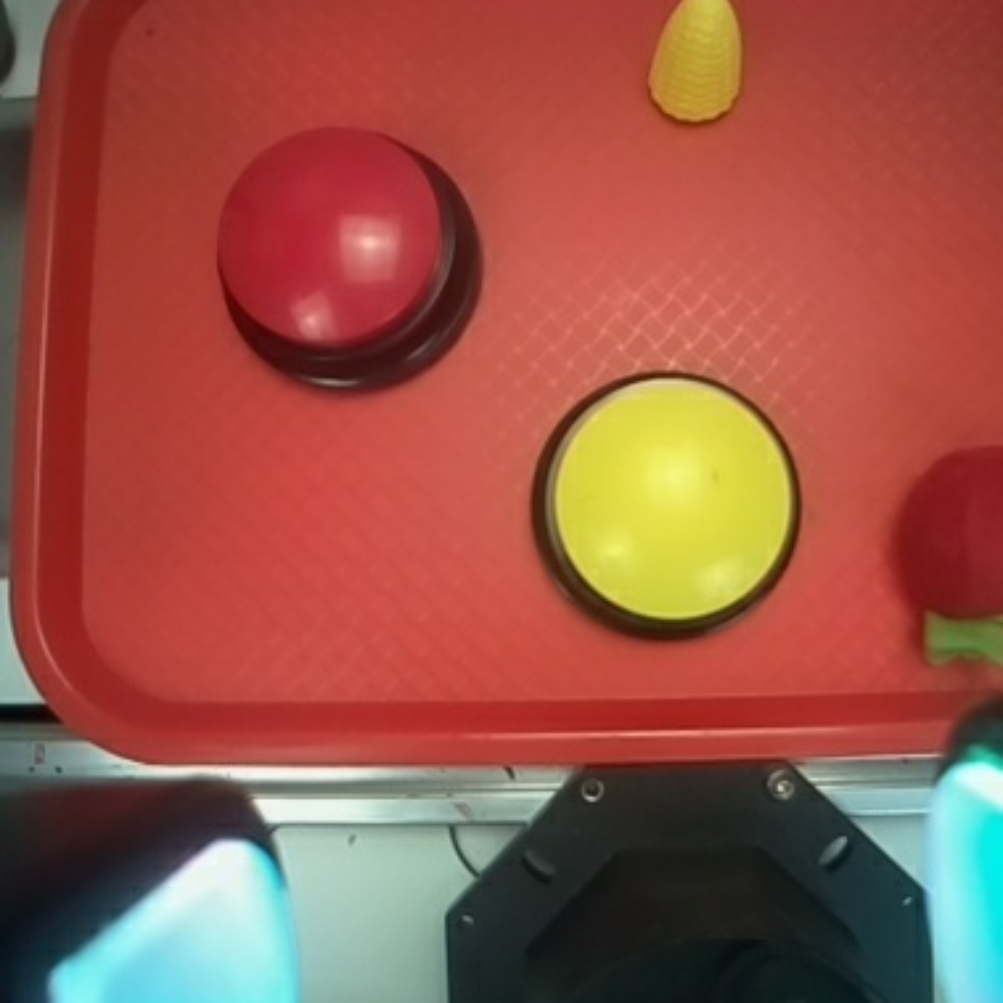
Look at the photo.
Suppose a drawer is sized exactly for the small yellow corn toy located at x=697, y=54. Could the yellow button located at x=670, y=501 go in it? no
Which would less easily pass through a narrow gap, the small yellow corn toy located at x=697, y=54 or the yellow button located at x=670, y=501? the yellow button
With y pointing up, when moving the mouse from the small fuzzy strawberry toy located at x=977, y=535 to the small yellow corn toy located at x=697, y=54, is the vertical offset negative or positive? positive
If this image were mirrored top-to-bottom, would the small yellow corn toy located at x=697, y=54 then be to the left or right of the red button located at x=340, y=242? right
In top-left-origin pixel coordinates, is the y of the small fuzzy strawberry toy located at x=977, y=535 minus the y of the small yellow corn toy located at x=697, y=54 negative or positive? positive
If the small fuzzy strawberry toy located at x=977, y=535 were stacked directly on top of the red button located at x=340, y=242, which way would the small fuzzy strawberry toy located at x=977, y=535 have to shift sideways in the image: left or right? left
